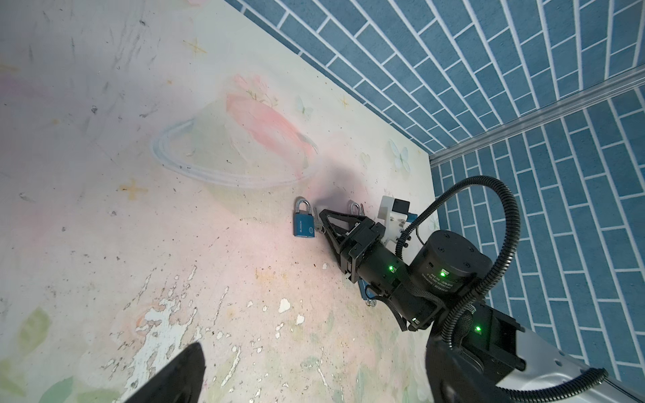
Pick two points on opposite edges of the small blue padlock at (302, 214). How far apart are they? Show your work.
Real span ≈ 7.0 cm
Endpoints: (302, 197), (304, 237)
Span in the image = √((304 - 302)² + (237 - 197)²) = 40 px
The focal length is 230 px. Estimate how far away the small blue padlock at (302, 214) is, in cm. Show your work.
Depth = focal length × real span / span in the image = 230 × 7.0 / 40 = 40.2 cm
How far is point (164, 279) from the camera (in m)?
0.249
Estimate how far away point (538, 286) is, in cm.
62.2
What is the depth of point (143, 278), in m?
0.238
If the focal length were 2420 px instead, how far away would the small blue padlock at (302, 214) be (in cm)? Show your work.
Depth = focal length × real span / span in the image = 2420 × 7.0 / 40 = 423.5 cm
